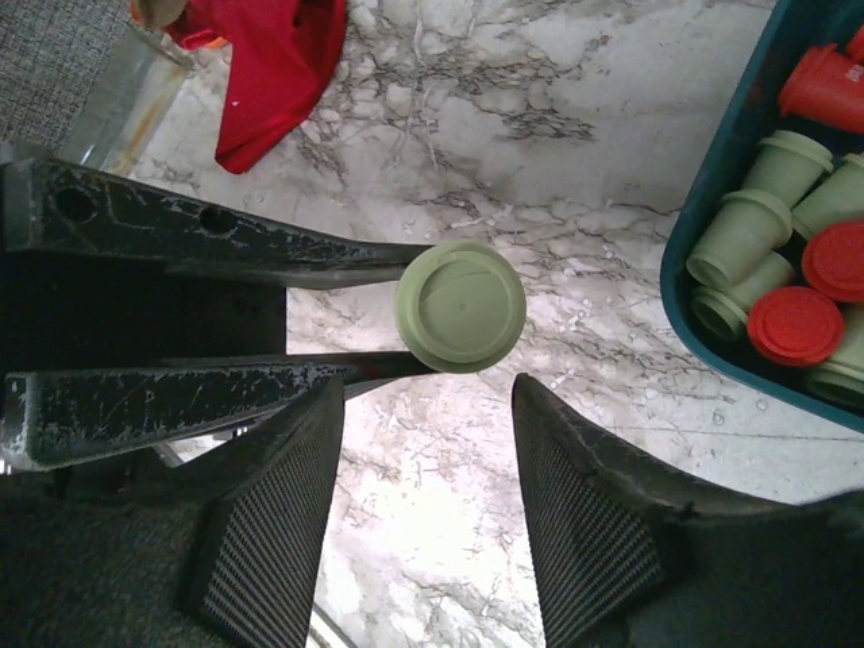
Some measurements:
Question: How far are the gripper fingertips from the teal basket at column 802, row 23?
1: 28.0 cm
2: 49.4 cm
Answer: 1

